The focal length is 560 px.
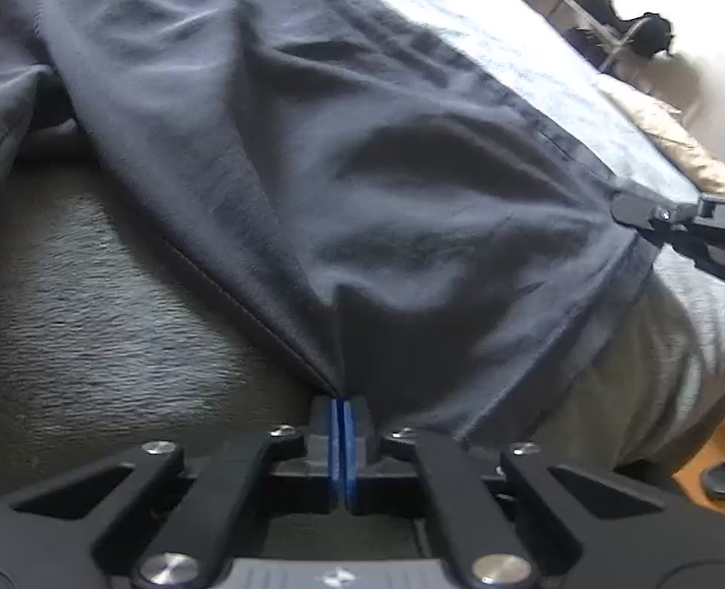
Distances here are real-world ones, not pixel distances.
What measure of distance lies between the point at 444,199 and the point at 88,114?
0.148 m

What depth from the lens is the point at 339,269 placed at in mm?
181

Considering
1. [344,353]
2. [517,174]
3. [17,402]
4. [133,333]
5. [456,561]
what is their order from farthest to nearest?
[517,174], [344,353], [133,333], [17,402], [456,561]

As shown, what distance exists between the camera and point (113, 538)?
68 mm

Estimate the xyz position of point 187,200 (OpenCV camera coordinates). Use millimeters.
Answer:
(-52, -28, 160)

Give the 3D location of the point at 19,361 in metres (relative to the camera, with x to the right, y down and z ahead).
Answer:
(-0.081, 0.017, 0.114)

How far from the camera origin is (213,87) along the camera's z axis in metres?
0.186

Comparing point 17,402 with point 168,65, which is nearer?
point 17,402

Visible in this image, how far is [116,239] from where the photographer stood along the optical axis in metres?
0.149

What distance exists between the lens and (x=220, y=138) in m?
0.172

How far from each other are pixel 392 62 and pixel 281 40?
75 mm

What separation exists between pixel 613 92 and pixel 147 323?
0.685 metres

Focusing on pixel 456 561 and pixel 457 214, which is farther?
pixel 457 214

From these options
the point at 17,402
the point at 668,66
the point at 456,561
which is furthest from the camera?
the point at 668,66

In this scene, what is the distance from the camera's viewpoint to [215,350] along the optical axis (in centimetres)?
14.5

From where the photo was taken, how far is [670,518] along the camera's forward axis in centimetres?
6.8

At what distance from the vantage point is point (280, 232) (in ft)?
0.567

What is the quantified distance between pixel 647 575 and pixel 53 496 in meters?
0.087

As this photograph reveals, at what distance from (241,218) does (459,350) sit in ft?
0.282

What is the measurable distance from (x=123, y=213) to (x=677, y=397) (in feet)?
1.004

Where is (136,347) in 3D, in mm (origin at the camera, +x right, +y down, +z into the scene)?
(-57, 14, 134)

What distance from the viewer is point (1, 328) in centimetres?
11.5
